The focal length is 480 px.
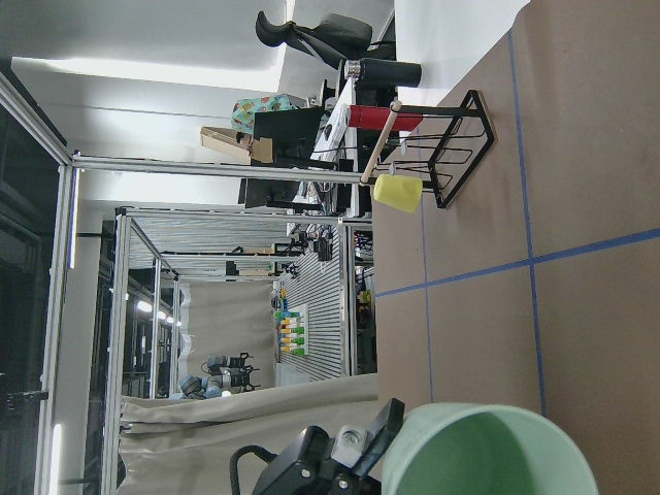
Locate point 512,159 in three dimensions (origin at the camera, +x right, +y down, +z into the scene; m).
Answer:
(0.305, -0.145, 0.798)

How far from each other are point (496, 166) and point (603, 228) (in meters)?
0.274

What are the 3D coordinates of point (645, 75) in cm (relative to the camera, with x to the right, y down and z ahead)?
(36.1, -19.5, 54.3)

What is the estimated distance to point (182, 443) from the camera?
6.127 ft

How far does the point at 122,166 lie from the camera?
144.1cm

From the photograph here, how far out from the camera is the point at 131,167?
1446 mm

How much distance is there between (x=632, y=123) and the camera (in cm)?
55.9

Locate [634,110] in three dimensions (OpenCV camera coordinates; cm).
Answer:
(35.7, -15.9, 55.6)

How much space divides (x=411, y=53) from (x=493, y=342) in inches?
40.88

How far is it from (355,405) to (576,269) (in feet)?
4.975

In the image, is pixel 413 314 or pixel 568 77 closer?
pixel 568 77

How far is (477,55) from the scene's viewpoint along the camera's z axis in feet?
3.649

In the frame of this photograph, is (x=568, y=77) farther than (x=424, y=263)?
No

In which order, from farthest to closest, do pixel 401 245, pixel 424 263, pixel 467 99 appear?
pixel 401 245
pixel 424 263
pixel 467 99

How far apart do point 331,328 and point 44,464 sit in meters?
1.292

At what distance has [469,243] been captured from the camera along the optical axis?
934 millimetres

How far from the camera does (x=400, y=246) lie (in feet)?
4.273

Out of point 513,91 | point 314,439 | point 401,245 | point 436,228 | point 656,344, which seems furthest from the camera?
point 401,245

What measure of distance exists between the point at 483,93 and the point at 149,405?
1693 millimetres

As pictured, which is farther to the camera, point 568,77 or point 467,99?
point 467,99

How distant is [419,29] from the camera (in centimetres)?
146.6

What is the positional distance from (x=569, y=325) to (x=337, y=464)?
51.5cm

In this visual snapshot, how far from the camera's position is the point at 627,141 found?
22.26 inches
